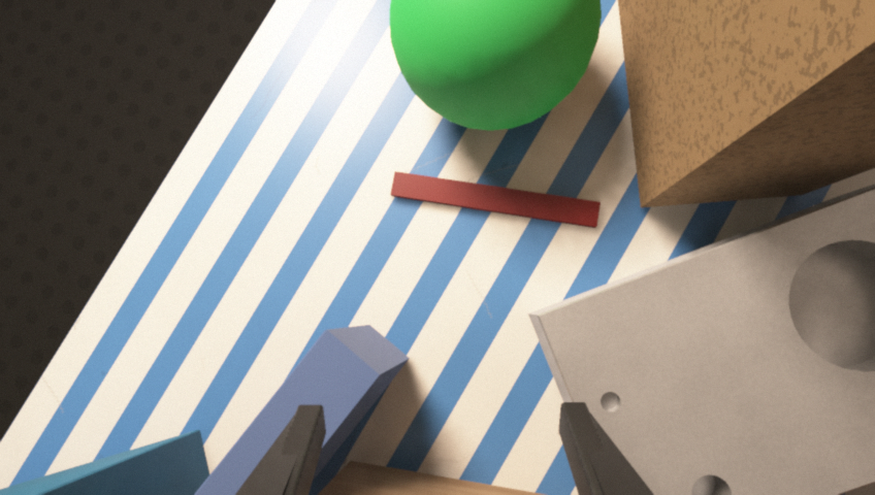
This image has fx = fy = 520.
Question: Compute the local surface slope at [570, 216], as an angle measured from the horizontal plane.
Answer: 1 deg

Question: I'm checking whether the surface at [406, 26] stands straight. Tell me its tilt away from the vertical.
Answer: 36 deg

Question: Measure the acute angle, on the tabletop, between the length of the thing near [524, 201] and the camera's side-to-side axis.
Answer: 10 deg

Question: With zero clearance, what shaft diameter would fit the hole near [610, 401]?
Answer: 0.5cm

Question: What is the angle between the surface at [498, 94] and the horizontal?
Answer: 63 deg

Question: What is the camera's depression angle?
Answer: 81 deg

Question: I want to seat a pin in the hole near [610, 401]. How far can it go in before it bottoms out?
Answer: 0.4cm

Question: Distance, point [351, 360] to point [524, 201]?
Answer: 8.7cm

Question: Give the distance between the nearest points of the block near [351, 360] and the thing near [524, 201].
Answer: 4.9cm

